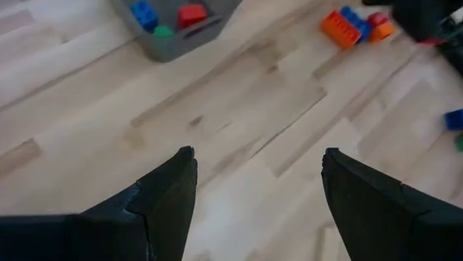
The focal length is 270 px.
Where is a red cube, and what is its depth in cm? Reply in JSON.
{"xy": [192, 13], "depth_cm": 36.9}
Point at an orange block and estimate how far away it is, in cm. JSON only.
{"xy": [335, 25], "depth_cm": 45.5}
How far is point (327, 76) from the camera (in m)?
0.444
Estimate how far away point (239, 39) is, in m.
0.419
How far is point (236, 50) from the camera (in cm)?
41.2
